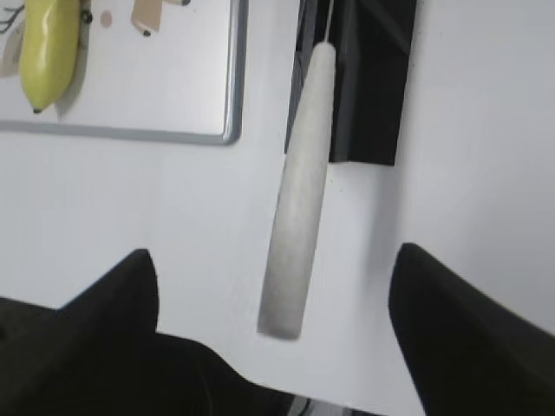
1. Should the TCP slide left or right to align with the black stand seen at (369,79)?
Right
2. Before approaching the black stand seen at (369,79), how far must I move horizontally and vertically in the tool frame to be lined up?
2.6 in to the right; 1.0 in up
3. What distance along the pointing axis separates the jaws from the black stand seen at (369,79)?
~7.4 in
